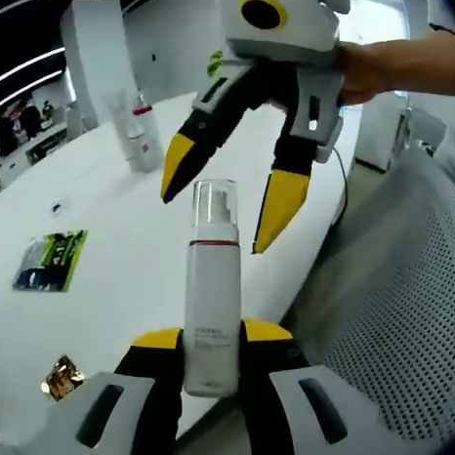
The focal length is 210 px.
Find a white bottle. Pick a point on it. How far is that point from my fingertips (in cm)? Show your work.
Where the fingertips would meet: pixel (206, 308), depth ~ 12.4 cm
White bottle: pixel (214, 263), depth ~ 10.1 cm
Ahead = object depth - fingertip depth = 10.1 - 12.4 = -2.3 cm
Right of the fingertips ~ 0.4 cm
Down from the fingertips ~ -3.4 cm
Straight-line distance = sqrt(ahead**2 + right**2 + down**2) = sqrt((-2.3)**2 + 0.4**2 + (-3.4)**2) = 4.1 cm
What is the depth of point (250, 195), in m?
0.31
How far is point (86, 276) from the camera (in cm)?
23.3
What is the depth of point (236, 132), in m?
0.52
